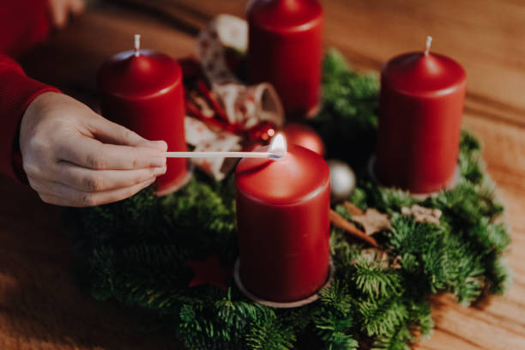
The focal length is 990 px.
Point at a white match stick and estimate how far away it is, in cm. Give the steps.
Position in the image: (270, 153)
Edge pixels: (166, 156), (286, 148)
Size in pixels = √((286 − 166)² + (156 − 148)²) = 120 px
Real size ≈ 7.1 cm
Depth = focal length × real size ÷ size in pixels = 990 × 7.1 ÷ 120 = 58.6 cm
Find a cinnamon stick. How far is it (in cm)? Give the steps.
Position in the image: (351, 228)
Edge pixels: (330, 214), (378, 246)
Size in pixels = √((378 − 330)² + (246 − 214)²) = 58 px
Real size ≈ 3.8 cm
Depth = focal length × real size ÷ size in pixels = 990 × 3.8 ÷ 58 = 64.9 cm
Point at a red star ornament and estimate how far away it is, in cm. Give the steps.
Position in the image: (209, 272)
Edge pixels: (186, 262), (229, 276)
Size in pixels = √((229 − 186)² + (276 − 262)²) = 45 px
Real size ≈ 2.9 cm
Depth = focal length × real size ÷ size in pixels = 990 × 2.9 ÷ 45 = 63.8 cm
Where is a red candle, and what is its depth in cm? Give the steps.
Position in the image: (283, 224)
Edge pixels: (281, 301), (292, 145)
Size in pixels = √((292 − 281)² + (301 − 145)²) = 156 px
Real size ≈ 9.3 cm
Depth = focal length × real size ÷ size in pixels = 990 × 9.3 ÷ 156 = 59.0 cm
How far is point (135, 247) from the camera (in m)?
0.650
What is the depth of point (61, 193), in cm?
57.2
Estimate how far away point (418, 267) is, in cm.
63.2
